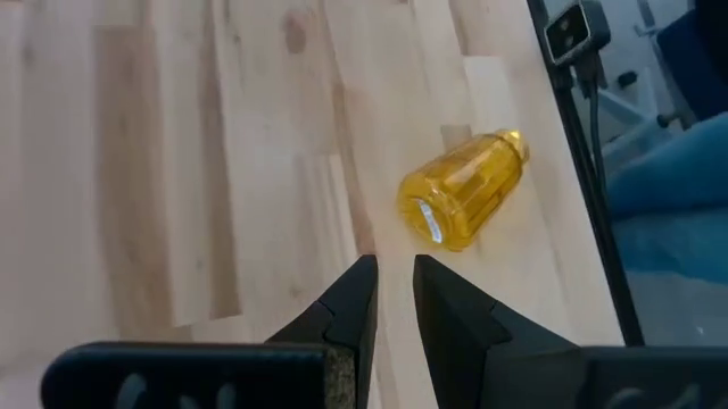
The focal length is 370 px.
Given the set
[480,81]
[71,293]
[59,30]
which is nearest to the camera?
[71,293]

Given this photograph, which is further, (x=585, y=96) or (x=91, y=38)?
(x=585, y=96)

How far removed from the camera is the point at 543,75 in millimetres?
373

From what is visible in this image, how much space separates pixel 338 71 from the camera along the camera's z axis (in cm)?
31.8

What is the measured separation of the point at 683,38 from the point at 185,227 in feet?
4.176

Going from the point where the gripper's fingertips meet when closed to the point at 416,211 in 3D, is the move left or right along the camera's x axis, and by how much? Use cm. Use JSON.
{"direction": "right", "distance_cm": 2.7}

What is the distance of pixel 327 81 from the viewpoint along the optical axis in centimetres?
31.3

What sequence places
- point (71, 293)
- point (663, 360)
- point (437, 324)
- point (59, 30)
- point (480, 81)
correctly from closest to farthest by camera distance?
point (663, 360), point (437, 324), point (71, 293), point (59, 30), point (480, 81)

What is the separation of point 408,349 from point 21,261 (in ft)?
0.875

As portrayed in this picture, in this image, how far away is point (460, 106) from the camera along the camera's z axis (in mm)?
340

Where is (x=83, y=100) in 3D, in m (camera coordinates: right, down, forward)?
(-0.204, -0.078, 0.263)

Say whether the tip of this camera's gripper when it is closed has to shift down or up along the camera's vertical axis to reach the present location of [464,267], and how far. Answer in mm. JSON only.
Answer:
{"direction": "down", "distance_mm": 30}

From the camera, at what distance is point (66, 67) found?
265mm

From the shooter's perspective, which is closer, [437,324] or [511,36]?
[437,324]

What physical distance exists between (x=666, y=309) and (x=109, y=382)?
45.0 centimetres

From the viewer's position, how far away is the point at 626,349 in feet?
0.119

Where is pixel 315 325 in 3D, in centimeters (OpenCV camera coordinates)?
(-0.9, 2.1, 6.5)

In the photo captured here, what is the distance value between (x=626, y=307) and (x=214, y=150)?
14.95 inches

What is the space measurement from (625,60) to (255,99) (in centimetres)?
190.1

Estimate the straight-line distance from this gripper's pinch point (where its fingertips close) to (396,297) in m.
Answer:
0.183

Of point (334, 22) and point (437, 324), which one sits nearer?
point (437, 324)

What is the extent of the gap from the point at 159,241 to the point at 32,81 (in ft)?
0.479

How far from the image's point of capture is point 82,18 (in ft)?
0.905

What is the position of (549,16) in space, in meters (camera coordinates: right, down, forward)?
(0.195, -0.204, 0.388)

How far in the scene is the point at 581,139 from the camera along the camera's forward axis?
36.2 cm

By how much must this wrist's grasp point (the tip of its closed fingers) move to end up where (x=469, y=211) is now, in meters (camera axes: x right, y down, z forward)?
(0.061, -0.016, 0.144)

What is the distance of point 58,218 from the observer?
0.796 feet
